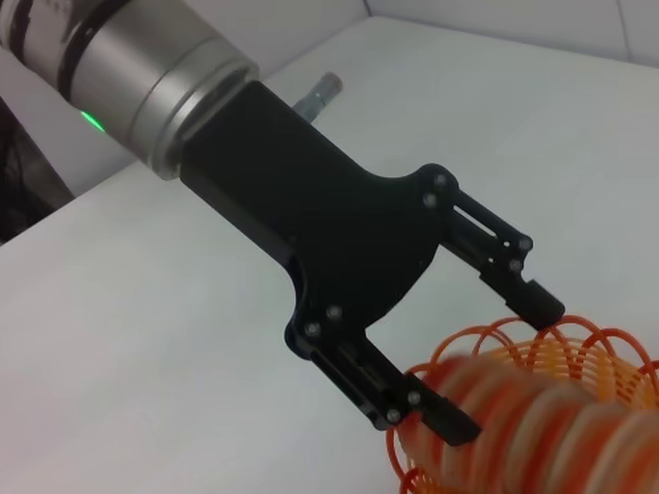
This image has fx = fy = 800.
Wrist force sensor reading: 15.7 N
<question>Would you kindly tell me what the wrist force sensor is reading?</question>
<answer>15.7 N</answer>
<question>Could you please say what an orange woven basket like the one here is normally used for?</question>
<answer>Holding or carrying items</answer>
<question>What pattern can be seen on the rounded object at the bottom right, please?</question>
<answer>Orange and pale stripes</answer>
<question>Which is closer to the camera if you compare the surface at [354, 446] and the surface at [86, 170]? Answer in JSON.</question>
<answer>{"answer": "surface at [354, 446]"}</answer>
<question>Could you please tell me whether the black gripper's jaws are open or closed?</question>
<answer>Open</answer>
